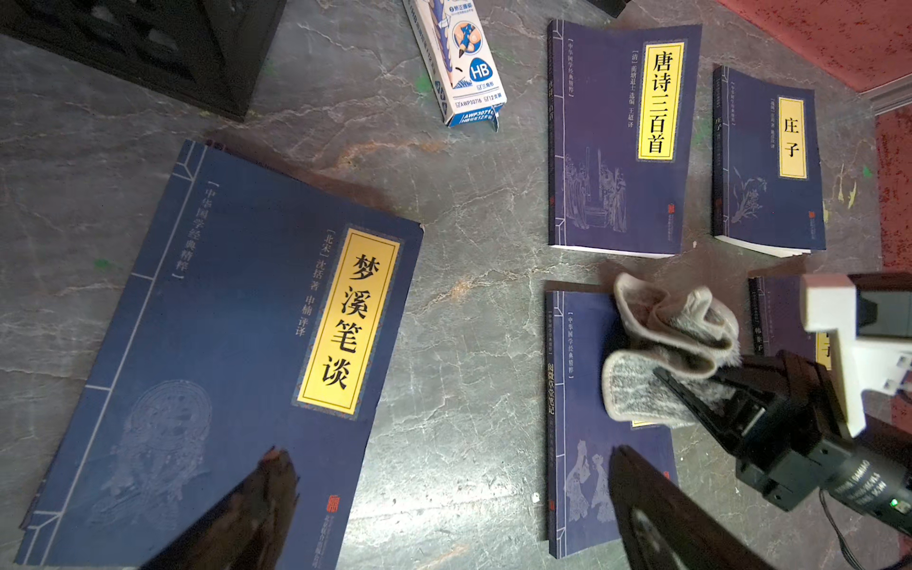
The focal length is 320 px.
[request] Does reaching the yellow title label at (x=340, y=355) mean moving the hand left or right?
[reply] left
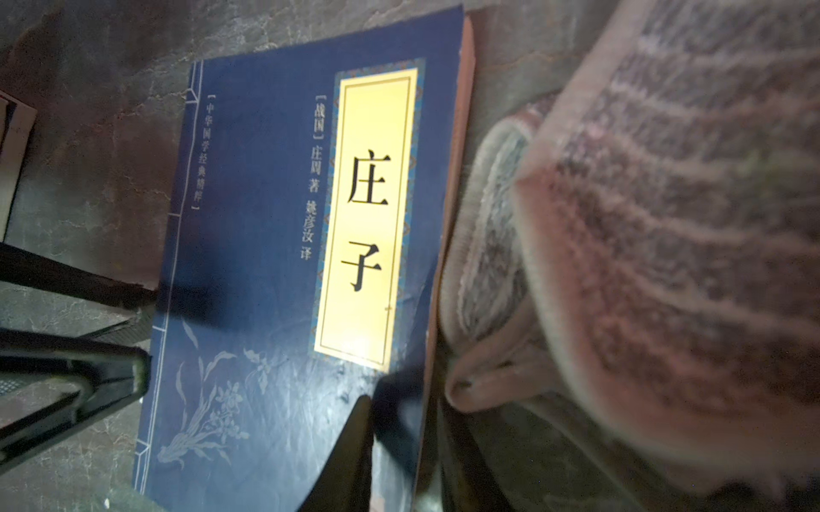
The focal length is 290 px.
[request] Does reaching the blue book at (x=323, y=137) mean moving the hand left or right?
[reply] left
